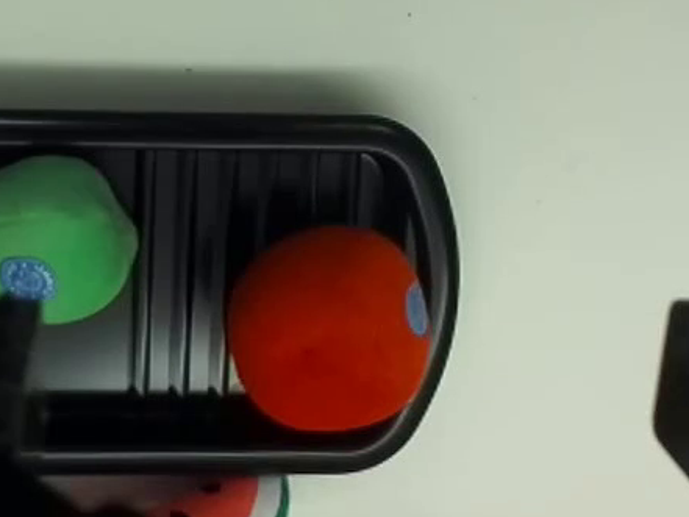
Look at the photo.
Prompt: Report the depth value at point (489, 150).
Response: 20.3in.

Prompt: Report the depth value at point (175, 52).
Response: 18.5in.

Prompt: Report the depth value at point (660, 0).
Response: 20.3in.

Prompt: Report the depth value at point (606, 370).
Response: 21.9in.

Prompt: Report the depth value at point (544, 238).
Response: 21.0in.

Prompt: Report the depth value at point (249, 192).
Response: 19.1in.

